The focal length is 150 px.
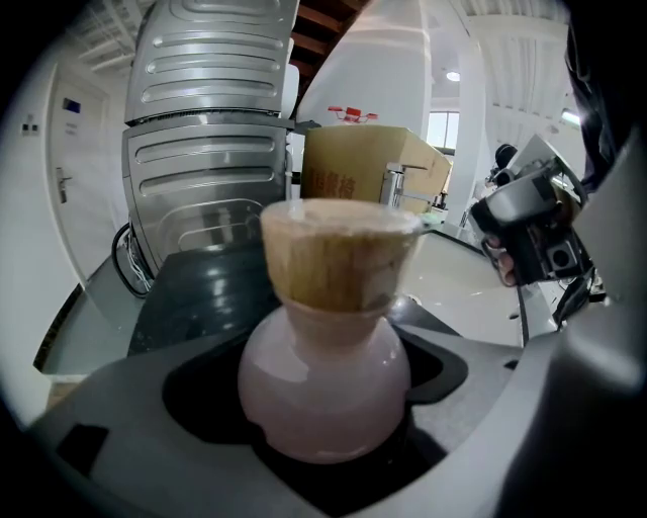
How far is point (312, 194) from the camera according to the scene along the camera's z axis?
732mm

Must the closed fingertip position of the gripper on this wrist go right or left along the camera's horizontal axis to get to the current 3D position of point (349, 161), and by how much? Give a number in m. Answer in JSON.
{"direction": "right", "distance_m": 0.084}

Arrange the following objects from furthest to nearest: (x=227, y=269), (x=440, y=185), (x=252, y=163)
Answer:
(x=440, y=185) → (x=252, y=163) → (x=227, y=269)

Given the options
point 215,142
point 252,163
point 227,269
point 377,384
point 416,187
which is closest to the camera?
point 377,384

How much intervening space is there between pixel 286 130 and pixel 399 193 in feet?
1.32

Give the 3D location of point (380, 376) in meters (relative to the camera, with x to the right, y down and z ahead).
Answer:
(0.031, 0.064, 0.066)

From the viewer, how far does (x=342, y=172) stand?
52.7 centimetres

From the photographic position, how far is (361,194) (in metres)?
0.49

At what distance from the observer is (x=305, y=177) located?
0.74m

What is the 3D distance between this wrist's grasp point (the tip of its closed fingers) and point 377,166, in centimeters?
47.3

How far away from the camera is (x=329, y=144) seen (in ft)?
1.75

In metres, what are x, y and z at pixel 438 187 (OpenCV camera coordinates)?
(0.524, -0.316, 0.565)

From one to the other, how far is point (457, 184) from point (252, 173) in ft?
6.12

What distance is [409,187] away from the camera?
1.472 feet

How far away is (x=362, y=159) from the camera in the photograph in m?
0.44

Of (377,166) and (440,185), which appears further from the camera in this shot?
(440,185)

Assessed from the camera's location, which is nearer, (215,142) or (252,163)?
(215,142)

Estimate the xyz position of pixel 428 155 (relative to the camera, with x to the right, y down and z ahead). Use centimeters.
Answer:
(36.3, -35.2, 40.9)

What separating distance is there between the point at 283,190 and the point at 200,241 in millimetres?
326

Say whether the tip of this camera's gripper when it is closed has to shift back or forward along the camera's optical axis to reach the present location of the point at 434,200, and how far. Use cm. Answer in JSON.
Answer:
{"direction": "forward", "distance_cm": 18.0}

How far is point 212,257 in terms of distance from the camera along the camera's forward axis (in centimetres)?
19.6

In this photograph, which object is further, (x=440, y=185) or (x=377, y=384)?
(x=440, y=185)

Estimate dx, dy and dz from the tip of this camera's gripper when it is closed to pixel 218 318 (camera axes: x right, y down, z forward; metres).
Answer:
(-0.098, 0.000, 0.002)

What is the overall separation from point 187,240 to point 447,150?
6312 mm

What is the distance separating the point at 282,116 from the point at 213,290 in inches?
22.08

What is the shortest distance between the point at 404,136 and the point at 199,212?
62.9cm

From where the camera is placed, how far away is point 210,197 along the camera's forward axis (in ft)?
1.24
